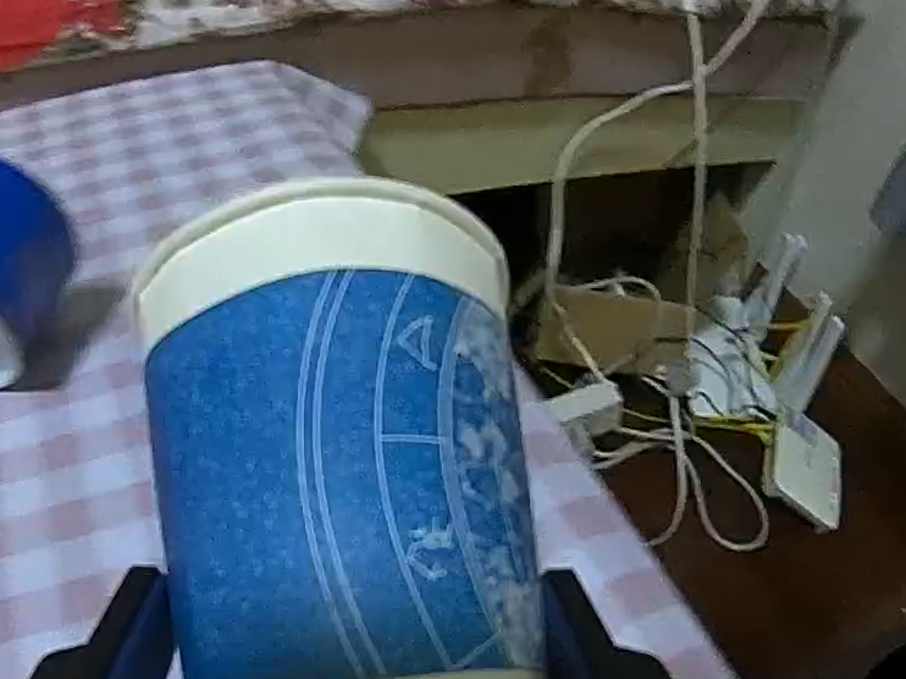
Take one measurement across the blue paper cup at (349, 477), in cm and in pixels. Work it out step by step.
Real span ≈ 5.4 cm
Opposite edges: (158, 499), (523, 458)
Apparent span = sqrt((523 - 158)^2 + (499 - 458)^2) = 367 px
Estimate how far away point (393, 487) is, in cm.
9.5
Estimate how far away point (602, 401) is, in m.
0.79
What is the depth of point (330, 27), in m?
0.51
